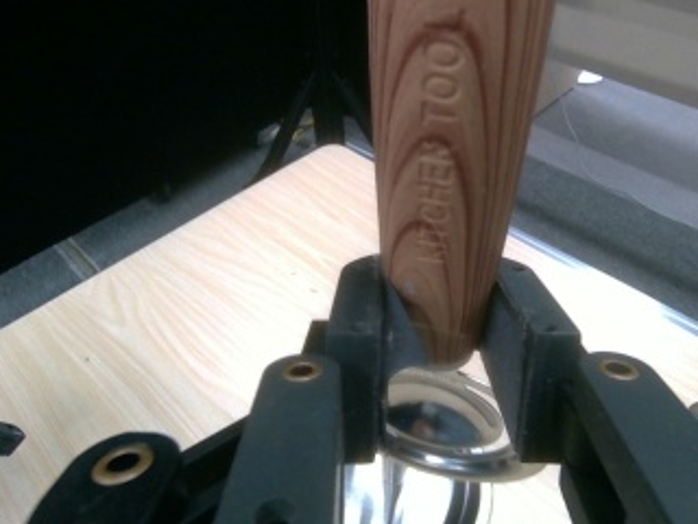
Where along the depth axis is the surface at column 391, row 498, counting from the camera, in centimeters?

~34.6 cm

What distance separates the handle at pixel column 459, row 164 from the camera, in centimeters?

~7.5 cm

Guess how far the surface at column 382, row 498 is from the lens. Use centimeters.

~34.7 cm

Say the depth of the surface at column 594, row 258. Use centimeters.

~145.3 cm

